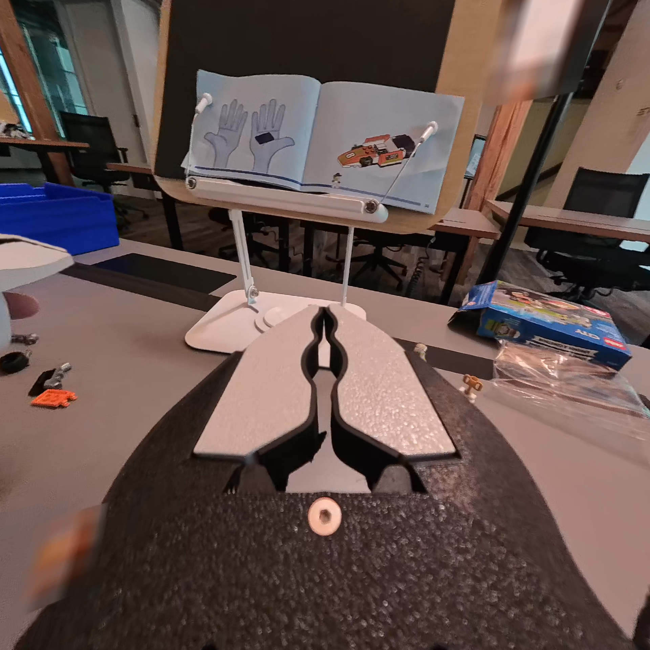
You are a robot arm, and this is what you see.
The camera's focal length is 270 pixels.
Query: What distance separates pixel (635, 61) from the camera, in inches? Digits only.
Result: 133.1
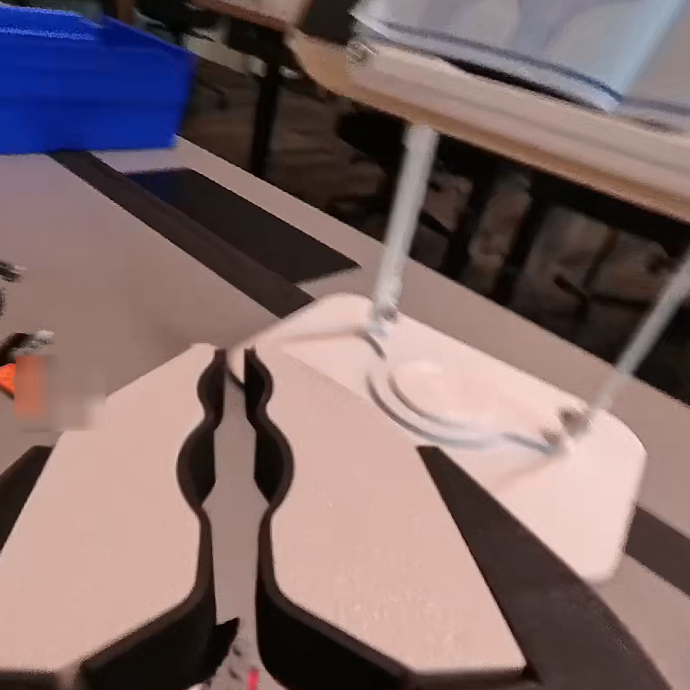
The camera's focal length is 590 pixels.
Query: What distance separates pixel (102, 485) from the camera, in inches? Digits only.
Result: 3.2
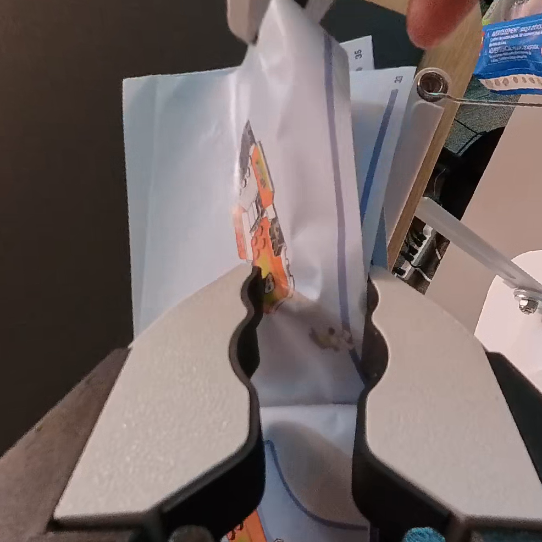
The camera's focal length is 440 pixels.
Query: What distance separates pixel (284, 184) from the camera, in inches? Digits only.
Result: 5.0
